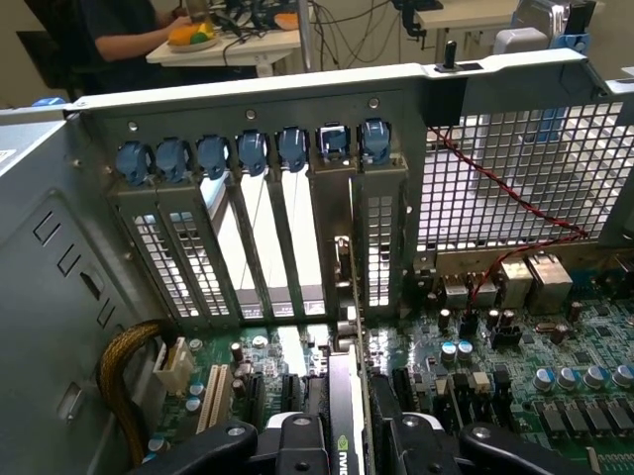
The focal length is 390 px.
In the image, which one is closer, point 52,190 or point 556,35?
point 52,190

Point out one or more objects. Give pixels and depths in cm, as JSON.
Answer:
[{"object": "graphics card", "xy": [345, 420], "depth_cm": 13.2}]

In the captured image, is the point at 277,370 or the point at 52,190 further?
the point at 277,370

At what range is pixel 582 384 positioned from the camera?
0.676 feet

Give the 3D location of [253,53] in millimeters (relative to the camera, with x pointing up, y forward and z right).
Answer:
(692, 1421, -232)

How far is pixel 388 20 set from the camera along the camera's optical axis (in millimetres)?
2079

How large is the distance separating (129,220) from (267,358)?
0.375 feet

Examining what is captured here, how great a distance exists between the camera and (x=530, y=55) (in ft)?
0.542

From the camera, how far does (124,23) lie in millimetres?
1806

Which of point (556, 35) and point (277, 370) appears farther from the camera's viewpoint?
point (556, 35)

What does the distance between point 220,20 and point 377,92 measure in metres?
1.678

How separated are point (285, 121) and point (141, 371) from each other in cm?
15.7

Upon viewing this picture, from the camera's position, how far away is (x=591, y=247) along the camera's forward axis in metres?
0.242

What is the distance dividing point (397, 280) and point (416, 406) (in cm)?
7.0

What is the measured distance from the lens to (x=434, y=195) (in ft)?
0.718

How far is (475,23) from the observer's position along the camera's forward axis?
4.592 ft

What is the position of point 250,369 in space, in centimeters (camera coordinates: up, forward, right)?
(-7.7, 23.3, -4.0)

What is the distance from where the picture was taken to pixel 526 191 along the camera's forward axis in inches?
8.52
